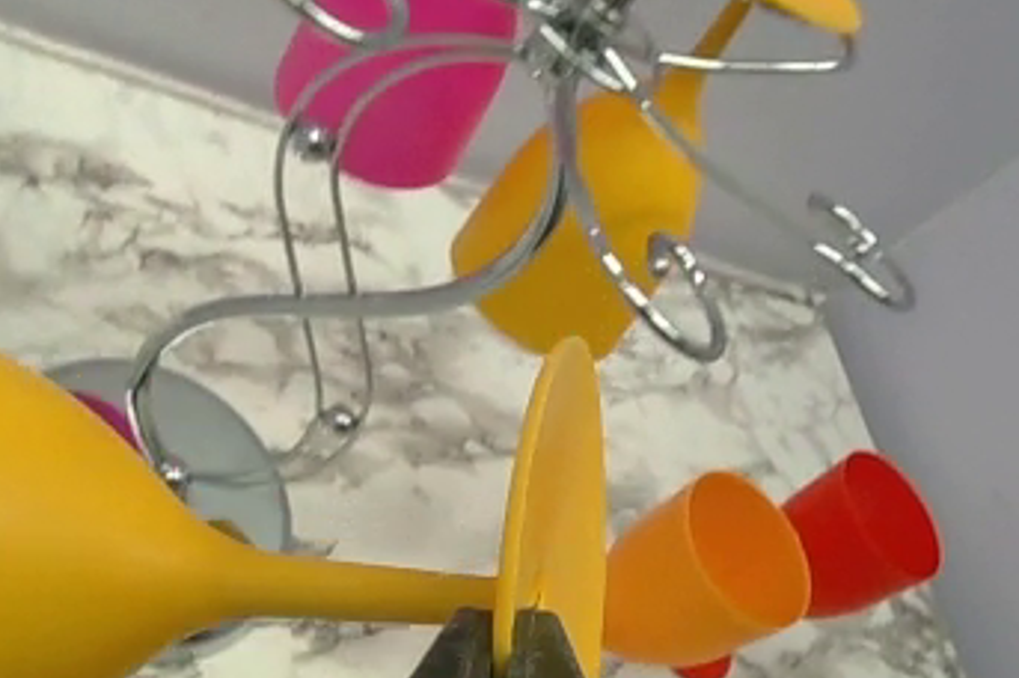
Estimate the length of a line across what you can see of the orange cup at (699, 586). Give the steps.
Actual size ≈ 7.4 cm
Edge pixels: (662, 503), (728, 650)
Size in the image = √((728 - 662)² + (650 - 503)²) = 161 px
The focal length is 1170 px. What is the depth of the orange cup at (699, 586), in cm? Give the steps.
Depth = focal length × actual size / size in the image = 1170 × 7.4 / 161 = 53.8 cm
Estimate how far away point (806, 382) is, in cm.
103.0
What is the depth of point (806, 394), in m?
1.018
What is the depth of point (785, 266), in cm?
107.9
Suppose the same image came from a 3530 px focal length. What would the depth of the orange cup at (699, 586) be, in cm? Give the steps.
Depth = focal length × actual size / size in the image = 3530 × 7.4 / 161 = 162.2 cm
